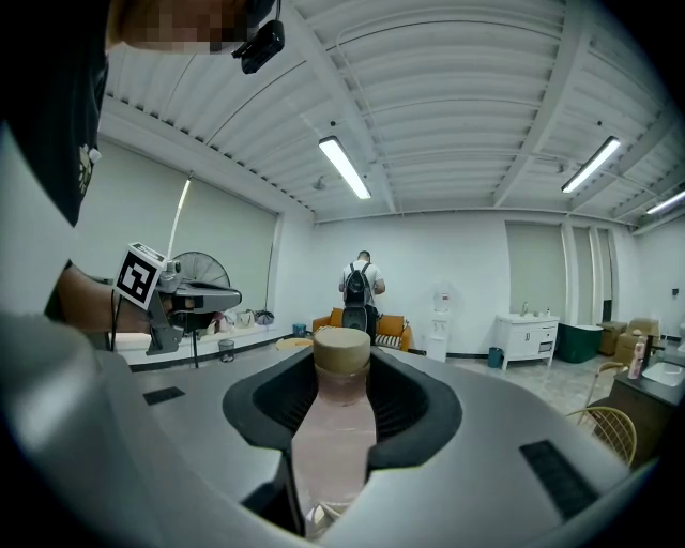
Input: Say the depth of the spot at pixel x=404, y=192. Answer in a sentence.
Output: The spot at pixel x=404, y=192 appears at a camera distance of 2.711 meters.
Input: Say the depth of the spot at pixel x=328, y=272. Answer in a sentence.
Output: The spot at pixel x=328, y=272 appears at a camera distance of 3.801 meters.
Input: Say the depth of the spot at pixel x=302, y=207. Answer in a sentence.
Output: The spot at pixel x=302, y=207 appears at a camera distance of 3.616 meters.
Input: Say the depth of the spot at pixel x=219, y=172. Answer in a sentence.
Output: The spot at pixel x=219, y=172 appears at a camera distance of 1.907 meters.
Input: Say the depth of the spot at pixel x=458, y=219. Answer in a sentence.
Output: The spot at pixel x=458, y=219 appears at a camera distance of 2.676 meters.
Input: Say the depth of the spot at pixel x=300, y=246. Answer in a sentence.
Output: The spot at pixel x=300, y=246 appears at a camera distance of 3.667 meters.
